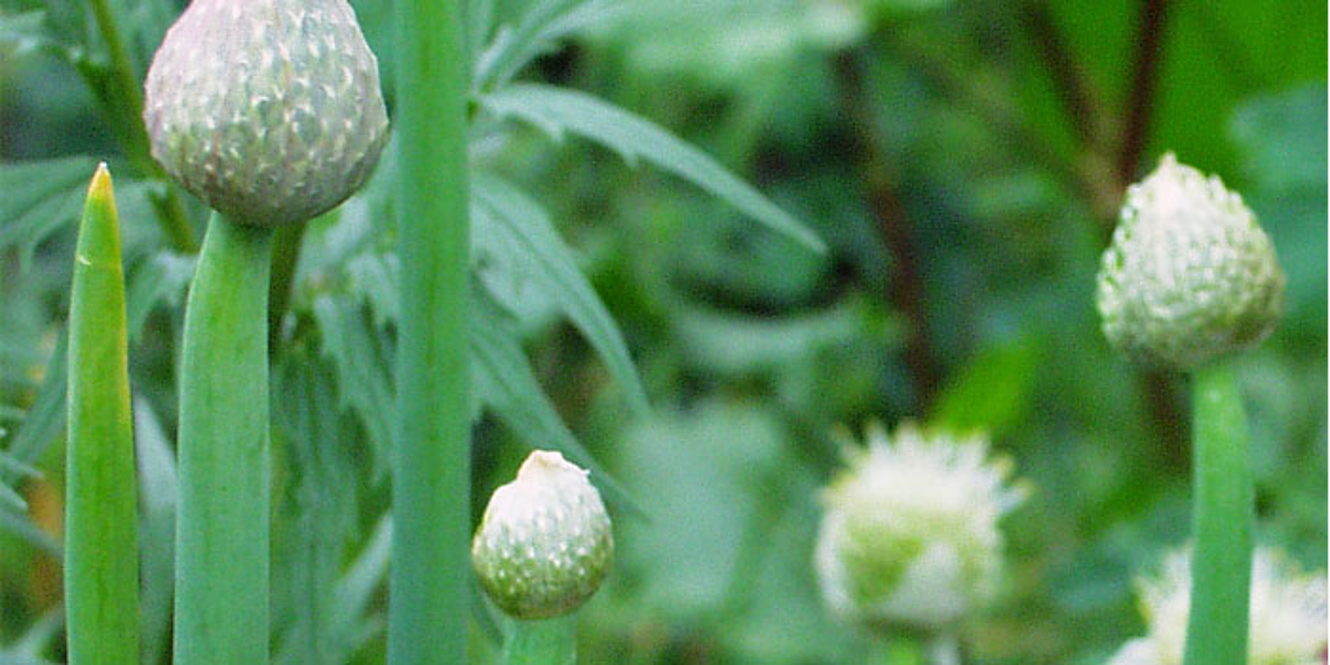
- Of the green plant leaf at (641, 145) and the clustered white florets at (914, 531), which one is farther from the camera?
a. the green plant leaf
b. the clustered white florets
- b.
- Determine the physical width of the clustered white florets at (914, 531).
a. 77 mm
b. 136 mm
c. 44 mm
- c.
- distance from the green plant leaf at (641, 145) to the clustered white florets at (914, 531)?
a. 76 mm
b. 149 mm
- b.
